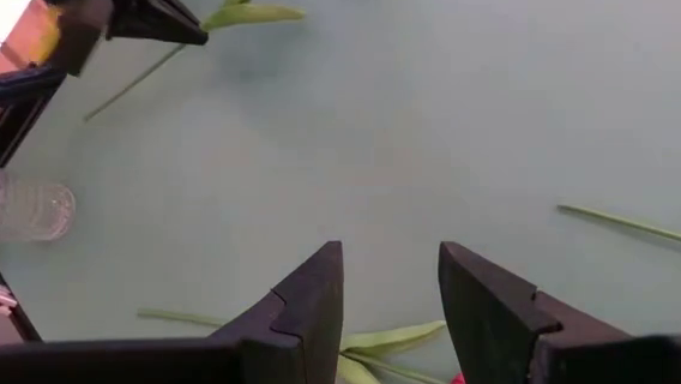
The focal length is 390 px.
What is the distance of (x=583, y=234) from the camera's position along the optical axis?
9.99 inches

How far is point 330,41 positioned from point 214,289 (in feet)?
0.81

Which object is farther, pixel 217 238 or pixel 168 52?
pixel 168 52

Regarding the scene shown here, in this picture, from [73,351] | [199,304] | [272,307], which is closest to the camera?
[73,351]

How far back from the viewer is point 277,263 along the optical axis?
33.6 centimetres

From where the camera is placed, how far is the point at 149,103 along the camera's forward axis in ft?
1.37

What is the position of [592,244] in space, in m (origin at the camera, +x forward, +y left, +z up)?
(0.251, -0.170, -0.035)

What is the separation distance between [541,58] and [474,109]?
0.06 metres

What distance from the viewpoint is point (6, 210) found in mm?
382

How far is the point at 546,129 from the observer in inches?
10.83

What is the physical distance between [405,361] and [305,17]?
1.026 ft

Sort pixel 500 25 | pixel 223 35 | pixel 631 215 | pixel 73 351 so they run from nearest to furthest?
1. pixel 73 351
2. pixel 631 215
3. pixel 500 25
4. pixel 223 35

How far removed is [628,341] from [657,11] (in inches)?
12.89

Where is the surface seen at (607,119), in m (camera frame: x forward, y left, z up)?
(0.261, -0.188, 0.051)

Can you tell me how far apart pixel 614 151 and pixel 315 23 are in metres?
0.27

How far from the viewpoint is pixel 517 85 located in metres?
0.29

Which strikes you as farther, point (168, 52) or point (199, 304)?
point (168, 52)

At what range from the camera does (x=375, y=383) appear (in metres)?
0.28

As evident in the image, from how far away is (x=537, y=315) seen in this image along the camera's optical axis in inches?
2.50

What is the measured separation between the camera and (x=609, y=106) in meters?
0.26

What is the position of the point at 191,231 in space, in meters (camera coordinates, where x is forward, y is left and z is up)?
(0.374, 0.140, -0.037)

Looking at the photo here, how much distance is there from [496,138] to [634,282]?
0.430 feet

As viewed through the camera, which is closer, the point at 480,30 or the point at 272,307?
the point at 272,307
